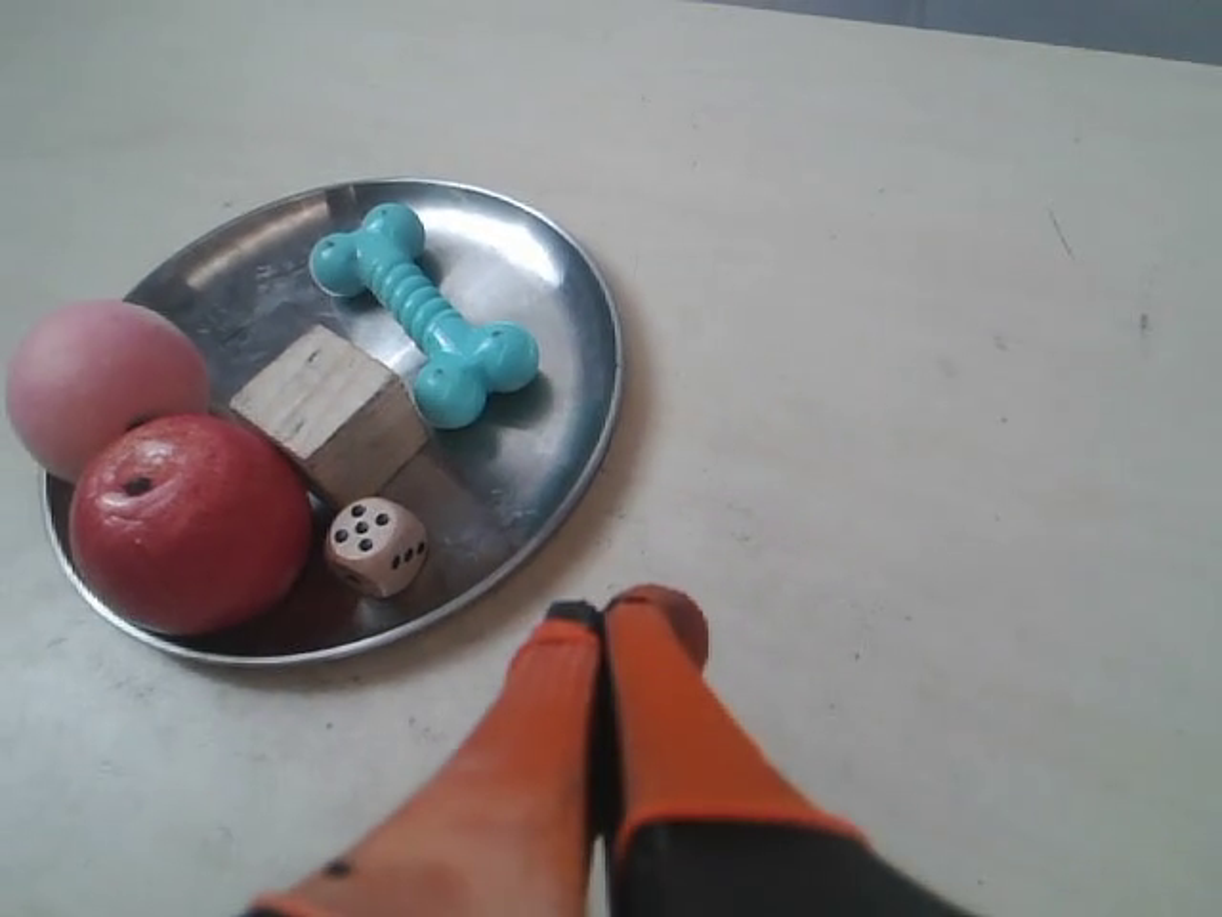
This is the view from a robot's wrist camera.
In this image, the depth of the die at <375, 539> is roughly 35cm.
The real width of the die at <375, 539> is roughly 4cm.
